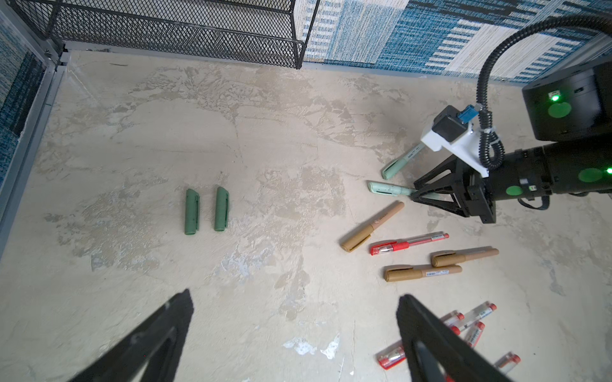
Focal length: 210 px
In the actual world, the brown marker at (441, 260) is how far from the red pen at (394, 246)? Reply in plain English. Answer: The distance separating the brown marker at (441, 260) and the red pen at (394, 246) is roughly 3.1 in.
